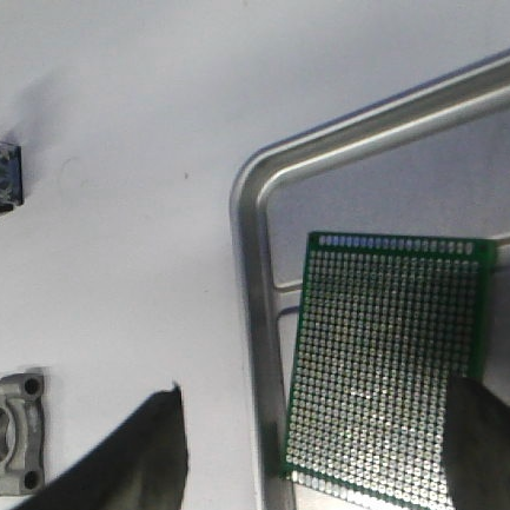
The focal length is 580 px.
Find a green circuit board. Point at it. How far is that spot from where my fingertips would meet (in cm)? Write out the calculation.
Where the fingertips would meet: pixel (317, 428), depth ≈ 11.7 cm
Green circuit board: pixel (393, 312), depth ≈ 17.0 cm
Forward = object depth − fingertip depth = 17.0 − 11.7 = 5.3 cm
Right of the fingertips ≈ 2.4 cm
Down from the fingertips ≈ -1.9 cm
Straight-line distance = √(forward² + right² + down²) = √(5.3² + 2.4² + (-1.9)²) = 6.1 cm
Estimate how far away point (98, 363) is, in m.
0.25
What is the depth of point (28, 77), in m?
0.30
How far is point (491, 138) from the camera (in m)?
0.16
